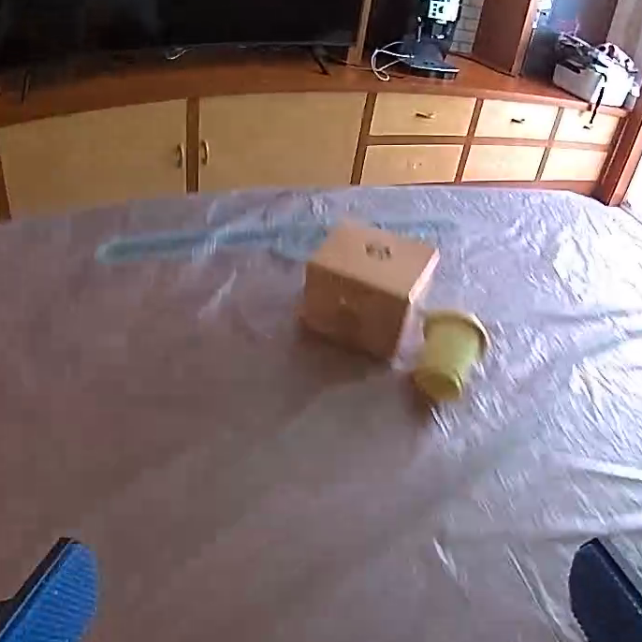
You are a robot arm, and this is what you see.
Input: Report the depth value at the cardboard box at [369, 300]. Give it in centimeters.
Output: 28.4 centimeters
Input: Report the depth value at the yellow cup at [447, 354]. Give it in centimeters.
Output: 28.6 centimeters
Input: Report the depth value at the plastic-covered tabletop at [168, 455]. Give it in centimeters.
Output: 24.3 centimeters
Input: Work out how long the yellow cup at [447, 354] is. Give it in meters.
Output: 0.052 meters
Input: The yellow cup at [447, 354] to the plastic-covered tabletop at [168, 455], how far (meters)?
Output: 0.145 meters
